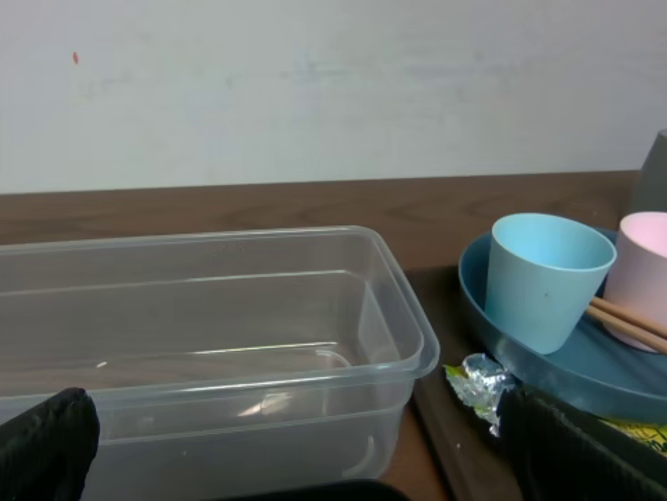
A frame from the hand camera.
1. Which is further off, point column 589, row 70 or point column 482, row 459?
Point column 589, row 70.
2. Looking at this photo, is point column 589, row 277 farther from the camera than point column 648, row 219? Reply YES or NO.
NO.
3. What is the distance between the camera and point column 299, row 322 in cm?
33.3 cm.
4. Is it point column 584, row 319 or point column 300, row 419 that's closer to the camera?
Point column 300, row 419.
